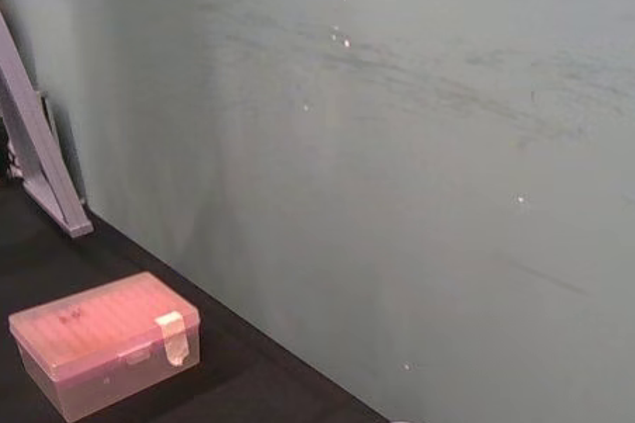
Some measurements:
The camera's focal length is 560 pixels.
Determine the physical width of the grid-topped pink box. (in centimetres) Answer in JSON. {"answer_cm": 9.0}
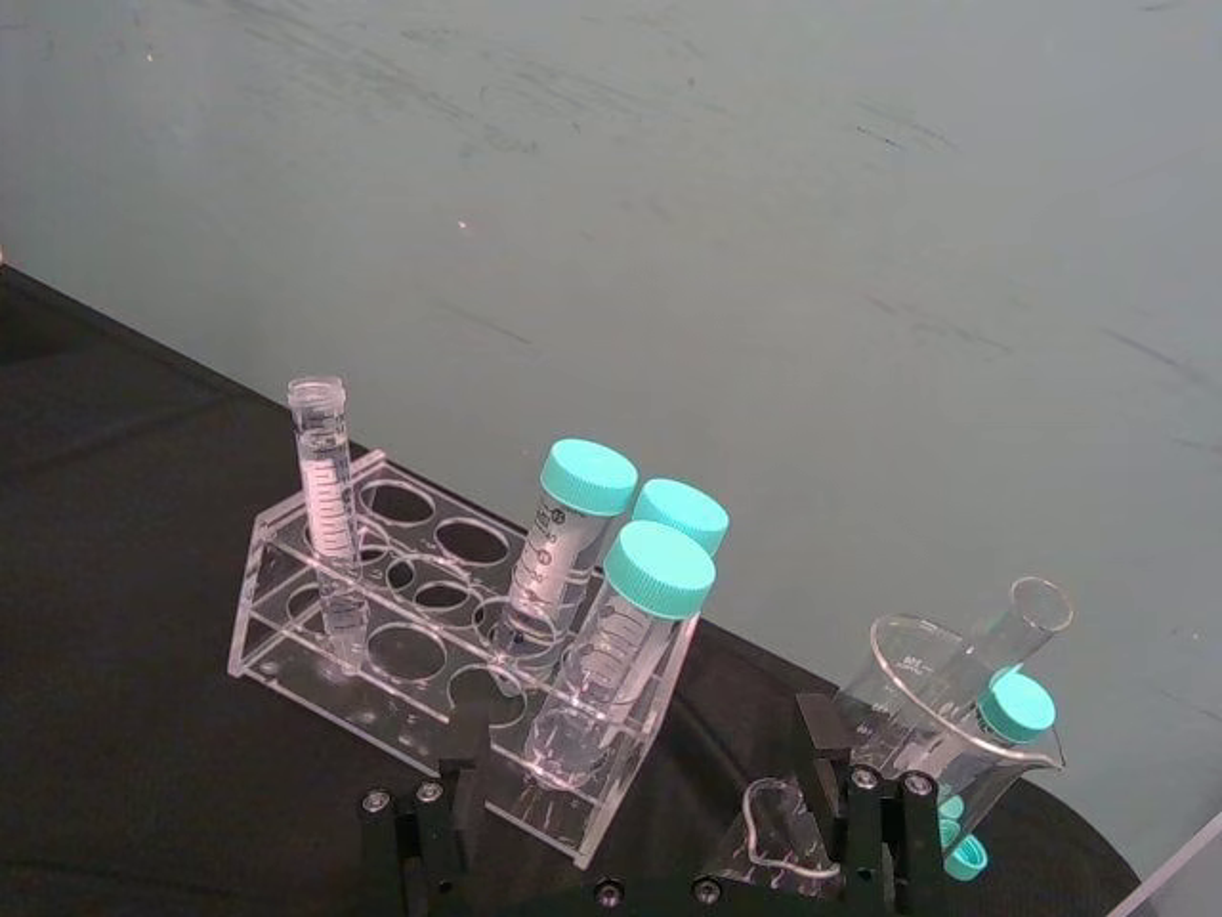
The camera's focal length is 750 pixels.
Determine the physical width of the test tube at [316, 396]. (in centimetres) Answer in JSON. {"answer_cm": 1.5}
